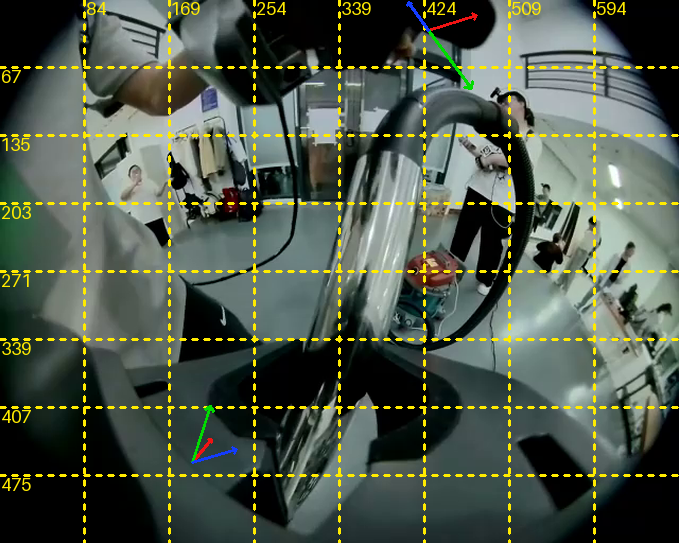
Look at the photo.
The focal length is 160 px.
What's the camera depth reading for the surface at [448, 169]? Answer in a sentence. I'd say 2.32 m.
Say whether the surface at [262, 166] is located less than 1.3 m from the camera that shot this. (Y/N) N.
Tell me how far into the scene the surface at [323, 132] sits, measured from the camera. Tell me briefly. About 2.08 m from the camera.
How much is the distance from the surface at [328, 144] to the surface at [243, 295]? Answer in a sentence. It comes to 2.48 m.
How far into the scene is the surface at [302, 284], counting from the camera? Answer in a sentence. It's 1.28 m away.
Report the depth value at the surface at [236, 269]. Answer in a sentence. I'd estimate 1.41 m.
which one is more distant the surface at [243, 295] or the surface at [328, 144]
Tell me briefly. Farther: the surface at [328, 144]
